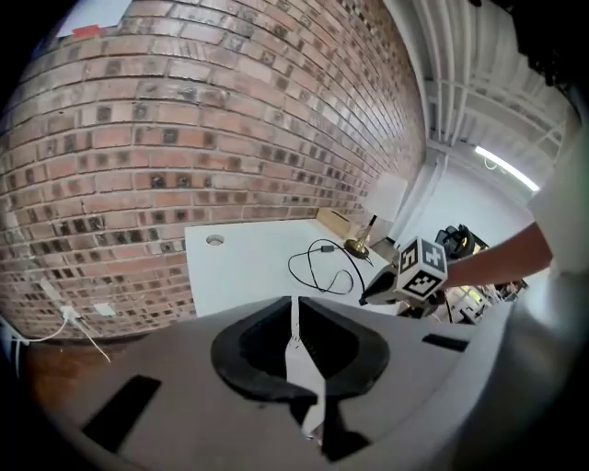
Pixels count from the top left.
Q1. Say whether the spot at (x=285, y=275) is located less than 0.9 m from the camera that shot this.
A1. yes

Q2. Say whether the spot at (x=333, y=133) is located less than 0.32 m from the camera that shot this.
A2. no

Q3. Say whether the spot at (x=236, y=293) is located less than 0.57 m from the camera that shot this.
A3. yes

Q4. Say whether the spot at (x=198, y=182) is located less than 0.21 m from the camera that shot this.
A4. no

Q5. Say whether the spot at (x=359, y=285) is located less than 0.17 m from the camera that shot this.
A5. no

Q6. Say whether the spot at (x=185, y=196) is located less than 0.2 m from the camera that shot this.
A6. no

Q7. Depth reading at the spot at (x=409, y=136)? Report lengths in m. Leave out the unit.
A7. 1.151

